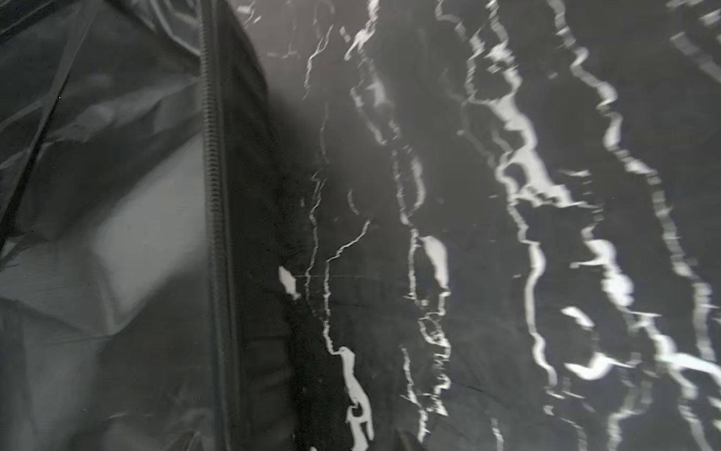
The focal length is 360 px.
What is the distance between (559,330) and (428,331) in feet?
0.187

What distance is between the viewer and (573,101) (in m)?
0.202

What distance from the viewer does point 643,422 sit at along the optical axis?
0.545 ft

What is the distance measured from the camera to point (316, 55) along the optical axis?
24.6cm

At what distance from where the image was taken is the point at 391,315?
198 millimetres

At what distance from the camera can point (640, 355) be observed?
17.2cm

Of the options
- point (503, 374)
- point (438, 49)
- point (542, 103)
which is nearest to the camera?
point (503, 374)

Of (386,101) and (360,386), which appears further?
(386,101)

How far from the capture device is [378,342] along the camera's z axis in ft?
0.643

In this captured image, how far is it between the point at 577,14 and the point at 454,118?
74 millimetres

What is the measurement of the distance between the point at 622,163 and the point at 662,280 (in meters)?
0.051

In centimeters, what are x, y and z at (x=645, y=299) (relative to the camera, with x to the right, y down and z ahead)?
(12.0, 3.1, 17.6)

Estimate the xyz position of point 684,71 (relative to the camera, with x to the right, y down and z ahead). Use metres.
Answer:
(0.143, -0.064, 0.194)

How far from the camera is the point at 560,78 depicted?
0.206 meters

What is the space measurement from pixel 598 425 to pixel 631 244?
7.5 cm

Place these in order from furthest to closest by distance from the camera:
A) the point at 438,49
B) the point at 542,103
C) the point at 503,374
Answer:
the point at 438,49 > the point at 542,103 > the point at 503,374

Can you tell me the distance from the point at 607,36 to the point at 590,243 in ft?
0.319

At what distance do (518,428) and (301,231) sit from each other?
14.5 cm

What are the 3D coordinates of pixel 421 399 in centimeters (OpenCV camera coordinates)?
(3.0, 8.3, 18.5)

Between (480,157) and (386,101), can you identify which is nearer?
(480,157)

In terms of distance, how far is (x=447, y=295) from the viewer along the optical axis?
0.636ft

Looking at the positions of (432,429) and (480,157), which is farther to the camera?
(480,157)

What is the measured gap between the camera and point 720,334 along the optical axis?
16.8cm
